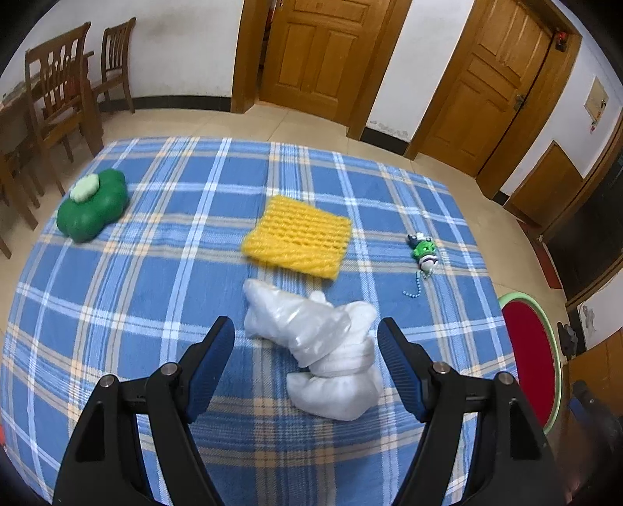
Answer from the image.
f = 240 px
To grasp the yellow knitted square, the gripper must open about 78 millimetres.
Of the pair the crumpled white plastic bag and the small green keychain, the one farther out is the small green keychain.
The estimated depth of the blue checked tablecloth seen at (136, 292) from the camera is 151 millimetres.
